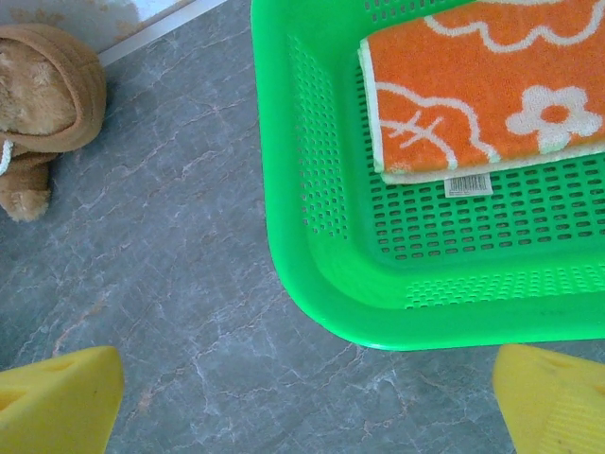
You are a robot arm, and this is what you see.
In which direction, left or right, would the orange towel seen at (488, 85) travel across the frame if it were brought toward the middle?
left
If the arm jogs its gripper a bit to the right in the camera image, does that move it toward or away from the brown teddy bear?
away from
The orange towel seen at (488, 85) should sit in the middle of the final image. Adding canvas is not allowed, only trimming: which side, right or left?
left
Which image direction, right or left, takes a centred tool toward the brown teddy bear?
left
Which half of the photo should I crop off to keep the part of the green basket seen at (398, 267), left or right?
left
